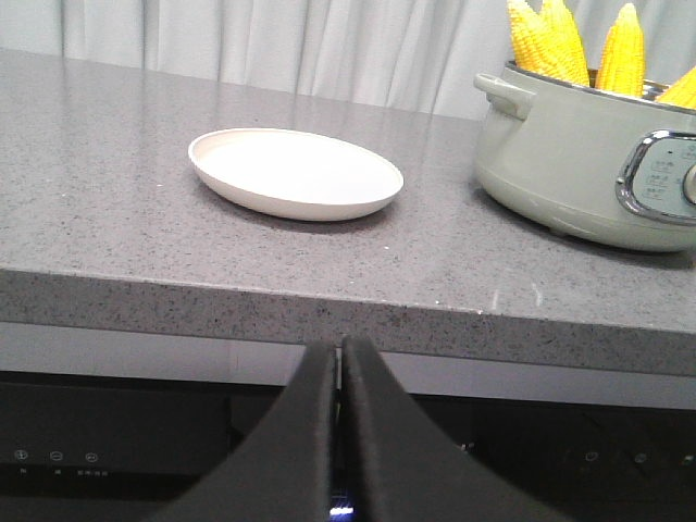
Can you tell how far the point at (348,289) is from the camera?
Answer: ~359 millimeters
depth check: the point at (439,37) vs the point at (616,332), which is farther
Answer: the point at (439,37)
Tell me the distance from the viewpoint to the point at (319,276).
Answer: ~368 millimeters
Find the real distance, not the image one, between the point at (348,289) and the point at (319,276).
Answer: ~23 millimeters
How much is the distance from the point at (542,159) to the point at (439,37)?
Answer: ~503 millimeters
